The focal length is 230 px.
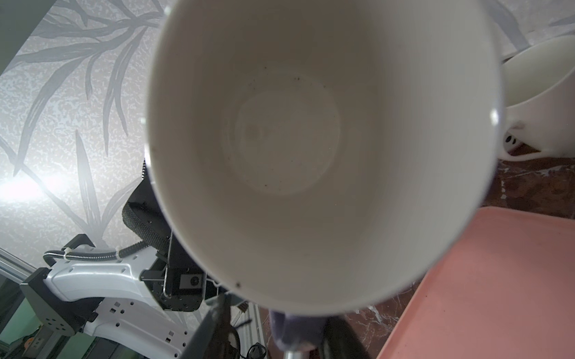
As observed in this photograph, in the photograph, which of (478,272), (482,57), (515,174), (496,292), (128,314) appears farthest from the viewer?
(128,314)

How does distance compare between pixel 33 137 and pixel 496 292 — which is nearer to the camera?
pixel 496 292

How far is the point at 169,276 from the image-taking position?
0.154 metres

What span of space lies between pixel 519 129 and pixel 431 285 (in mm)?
195

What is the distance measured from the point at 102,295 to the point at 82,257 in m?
0.058

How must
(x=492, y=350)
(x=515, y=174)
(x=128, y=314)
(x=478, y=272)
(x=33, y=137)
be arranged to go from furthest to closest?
1. (x=33, y=137)
2. (x=128, y=314)
3. (x=515, y=174)
4. (x=478, y=272)
5. (x=492, y=350)

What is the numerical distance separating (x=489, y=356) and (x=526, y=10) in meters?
0.487

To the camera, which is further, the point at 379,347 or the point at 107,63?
the point at 107,63

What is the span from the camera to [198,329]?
7.3 centimetres

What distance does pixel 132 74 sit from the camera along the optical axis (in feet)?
2.126

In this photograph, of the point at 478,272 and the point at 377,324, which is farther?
the point at 377,324

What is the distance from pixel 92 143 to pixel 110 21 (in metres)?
0.337

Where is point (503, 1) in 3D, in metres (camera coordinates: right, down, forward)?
(0.359, -0.279, 0.408)

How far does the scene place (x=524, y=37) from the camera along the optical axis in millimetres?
434

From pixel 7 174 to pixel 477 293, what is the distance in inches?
41.49

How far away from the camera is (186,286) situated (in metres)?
0.157

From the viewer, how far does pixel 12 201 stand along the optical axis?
0.599 m

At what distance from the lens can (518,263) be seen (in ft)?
0.856

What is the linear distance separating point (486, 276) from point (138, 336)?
0.496 m

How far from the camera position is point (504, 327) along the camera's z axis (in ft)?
0.795

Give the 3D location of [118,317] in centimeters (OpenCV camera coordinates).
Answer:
(-28.0, 21.4, 36.7)

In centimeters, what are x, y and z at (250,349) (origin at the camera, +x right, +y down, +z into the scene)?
(-9.3, 38.6, 56.8)

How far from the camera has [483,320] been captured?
0.845 ft
